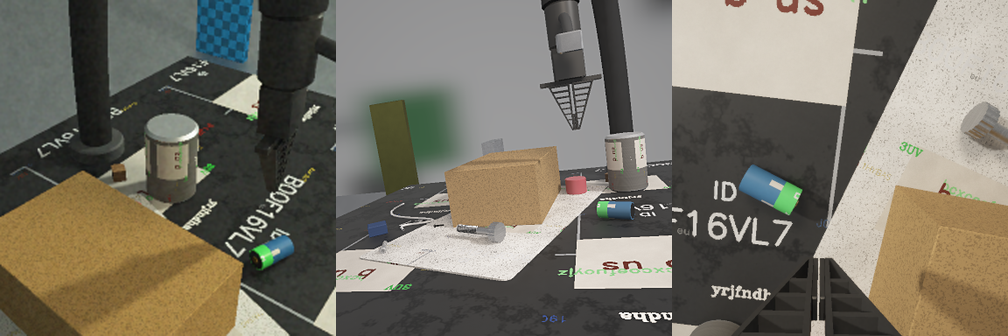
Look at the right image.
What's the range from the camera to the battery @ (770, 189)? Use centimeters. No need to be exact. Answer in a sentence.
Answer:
Its depth is about 22 centimeters.
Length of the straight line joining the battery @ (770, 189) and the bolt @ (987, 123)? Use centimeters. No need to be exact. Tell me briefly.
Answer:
Best guess: 18 centimeters.
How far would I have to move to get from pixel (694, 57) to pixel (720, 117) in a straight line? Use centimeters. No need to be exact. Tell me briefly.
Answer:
5 centimeters or so.
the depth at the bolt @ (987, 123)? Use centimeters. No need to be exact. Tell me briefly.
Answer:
21 centimeters, roughly.
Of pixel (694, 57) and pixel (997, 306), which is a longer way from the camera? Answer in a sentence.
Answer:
Pixel (694, 57) is the more distant one.
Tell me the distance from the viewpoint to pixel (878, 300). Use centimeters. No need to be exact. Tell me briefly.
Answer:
24 centimeters.
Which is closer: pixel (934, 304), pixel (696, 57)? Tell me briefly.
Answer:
Closer: pixel (934, 304)
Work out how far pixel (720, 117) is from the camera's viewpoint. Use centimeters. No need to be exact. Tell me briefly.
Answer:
Maybe 23 centimeters.
